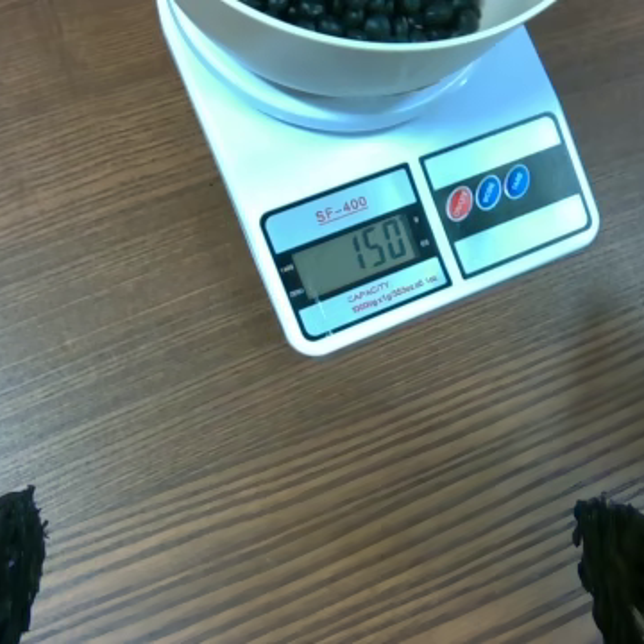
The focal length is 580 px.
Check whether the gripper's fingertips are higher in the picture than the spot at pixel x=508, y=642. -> yes
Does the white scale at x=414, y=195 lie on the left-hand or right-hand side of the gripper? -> right
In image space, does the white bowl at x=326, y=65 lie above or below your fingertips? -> above
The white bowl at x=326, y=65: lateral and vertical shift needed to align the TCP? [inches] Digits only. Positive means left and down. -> [+0.0, -2.6]
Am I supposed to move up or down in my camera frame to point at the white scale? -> up
